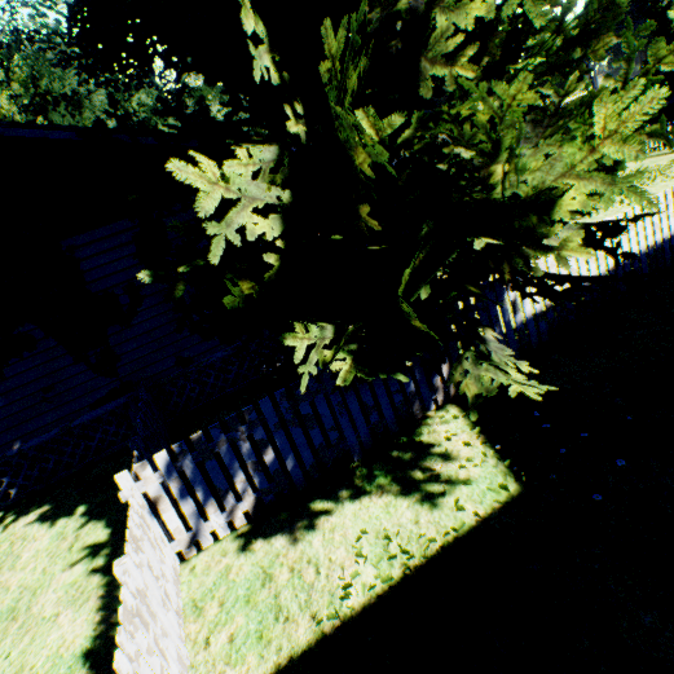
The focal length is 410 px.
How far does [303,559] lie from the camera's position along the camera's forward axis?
4.77 m

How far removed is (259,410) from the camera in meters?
8.52

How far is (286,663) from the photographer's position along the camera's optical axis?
3.82 meters

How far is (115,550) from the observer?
598 cm

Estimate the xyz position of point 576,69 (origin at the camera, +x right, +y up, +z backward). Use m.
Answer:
(2.90, 3.27, -4.97)

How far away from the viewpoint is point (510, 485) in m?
4.77

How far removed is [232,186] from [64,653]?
5.36 meters

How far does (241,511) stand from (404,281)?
3814mm

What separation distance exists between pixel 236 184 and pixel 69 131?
18.7 feet

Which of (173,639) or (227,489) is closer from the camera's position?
(173,639)

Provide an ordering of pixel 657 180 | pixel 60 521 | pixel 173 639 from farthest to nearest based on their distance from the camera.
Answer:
1. pixel 657 180
2. pixel 60 521
3. pixel 173 639

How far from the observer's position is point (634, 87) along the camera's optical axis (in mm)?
3455

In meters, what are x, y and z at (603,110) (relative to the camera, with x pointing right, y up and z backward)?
(2.12, 1.82, -3.29)

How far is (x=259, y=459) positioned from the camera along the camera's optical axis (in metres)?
6.88

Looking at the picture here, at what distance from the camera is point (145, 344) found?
29.0 feet

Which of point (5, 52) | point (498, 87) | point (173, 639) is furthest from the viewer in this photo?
point (5, 52)

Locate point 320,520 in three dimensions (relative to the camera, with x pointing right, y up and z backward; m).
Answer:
(-0.22, -2.23, -5.22)

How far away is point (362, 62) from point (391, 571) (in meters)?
4.67

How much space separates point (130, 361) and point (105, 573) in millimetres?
4329

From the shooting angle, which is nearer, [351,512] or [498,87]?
[498,87]

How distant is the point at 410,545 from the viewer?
14.7 ft

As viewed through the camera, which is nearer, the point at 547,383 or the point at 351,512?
the point at 351,512

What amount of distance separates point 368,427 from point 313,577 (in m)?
2.09
